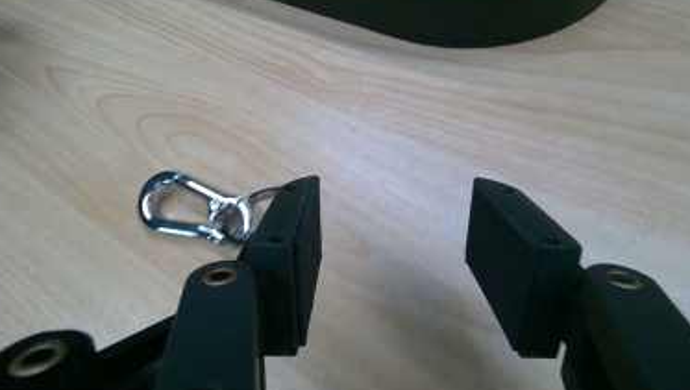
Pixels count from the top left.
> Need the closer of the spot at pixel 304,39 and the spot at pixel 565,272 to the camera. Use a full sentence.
Looking at the spot at pixel 304,39 and the spot at pixel 565,272, what sits nearer the lens is the spot at pixel 565,272.
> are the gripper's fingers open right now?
yes, there's a clear gap between the two fingers.
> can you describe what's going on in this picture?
a black two-fingered gripper is held open over a pale surface with a wavy grain pattern. a shiny clip with a ring sits on the left, partly hidden behind one of the fingers. the edge of something dark and rounded shows at the top.
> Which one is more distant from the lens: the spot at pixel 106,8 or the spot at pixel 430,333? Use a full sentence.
Between the spot at pixel 430,333 and the spot at pixel 106,8, the one that lies farther from the camera is the spot at pixel 106,8.
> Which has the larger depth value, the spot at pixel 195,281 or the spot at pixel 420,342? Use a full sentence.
Of the spot at pixel 195,281 and the spot at pixel 420,342, the more distant from the viewpoint is the spot at pixel 420,342.
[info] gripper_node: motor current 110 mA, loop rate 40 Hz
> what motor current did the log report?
the log reported a motor current of 110 mA.
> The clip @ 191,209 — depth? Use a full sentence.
The photo places the clip @ 191,209 at a depth of 15.7 centimeters.
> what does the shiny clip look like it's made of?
it looks like it's made of silvery metal.
